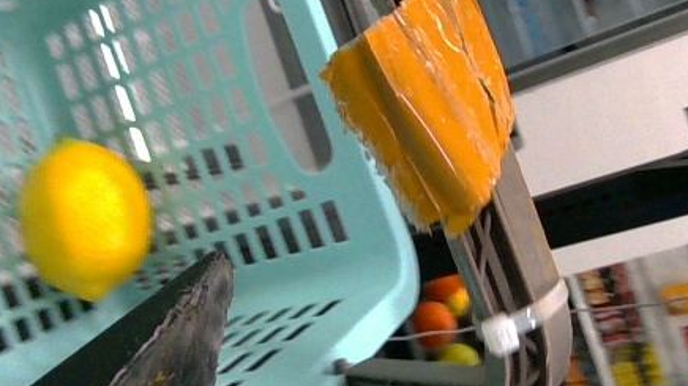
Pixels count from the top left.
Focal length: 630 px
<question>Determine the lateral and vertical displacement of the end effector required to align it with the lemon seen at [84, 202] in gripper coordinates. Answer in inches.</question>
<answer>You'd move 8 inches left and 5 inches down.</answer>
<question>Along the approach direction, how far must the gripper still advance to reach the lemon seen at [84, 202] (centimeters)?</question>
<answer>That'd be 20 centimeters.</answer>
